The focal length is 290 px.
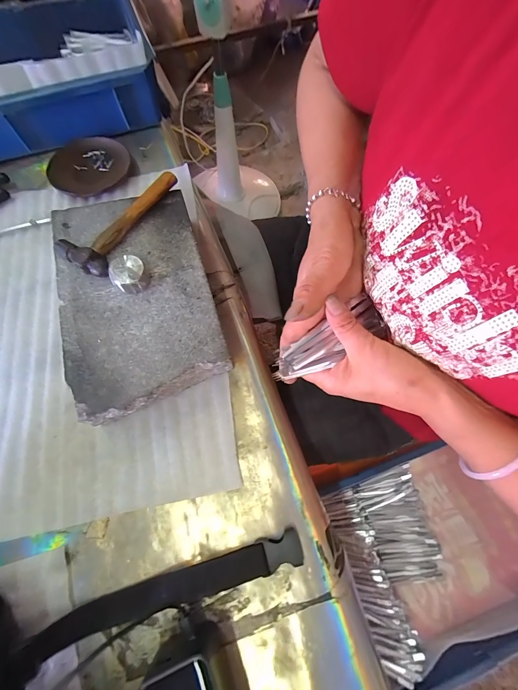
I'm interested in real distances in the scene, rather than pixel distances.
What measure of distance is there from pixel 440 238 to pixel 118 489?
35.2 centimetres

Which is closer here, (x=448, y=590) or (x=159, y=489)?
(x=159, y=489)

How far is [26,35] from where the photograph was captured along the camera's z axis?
20.84 inches

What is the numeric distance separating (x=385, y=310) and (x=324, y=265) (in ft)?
0.22

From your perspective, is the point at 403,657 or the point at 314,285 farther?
the point at 403,657

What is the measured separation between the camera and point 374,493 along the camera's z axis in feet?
1.67

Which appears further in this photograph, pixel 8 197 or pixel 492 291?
pixel 8 197

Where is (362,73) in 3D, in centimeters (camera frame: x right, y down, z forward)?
(9.2, -24.2, 25.6)

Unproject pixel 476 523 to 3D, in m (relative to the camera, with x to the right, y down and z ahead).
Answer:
(0.403, 0.332, 0.533)

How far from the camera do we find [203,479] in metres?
0.29

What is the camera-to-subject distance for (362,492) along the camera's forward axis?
0.51 metres

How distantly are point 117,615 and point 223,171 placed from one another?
107.9 cm

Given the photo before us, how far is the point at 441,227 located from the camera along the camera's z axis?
0.615ft

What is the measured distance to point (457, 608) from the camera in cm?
47.8

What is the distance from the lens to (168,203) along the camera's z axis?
34.2cm

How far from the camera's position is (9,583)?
0.848ft

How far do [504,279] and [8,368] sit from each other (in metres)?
0.45

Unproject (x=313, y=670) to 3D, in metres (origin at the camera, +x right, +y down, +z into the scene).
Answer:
(0.045, 0.269, 0.237)

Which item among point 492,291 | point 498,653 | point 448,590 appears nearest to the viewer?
point 492,291

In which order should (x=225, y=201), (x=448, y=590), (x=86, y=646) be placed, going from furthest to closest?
(x=225, y=201)
(x=448, y=590)
(x=86, y=646)

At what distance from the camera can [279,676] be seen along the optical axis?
238 millimetres

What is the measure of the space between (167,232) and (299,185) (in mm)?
984

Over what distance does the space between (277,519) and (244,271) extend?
0.34 metres
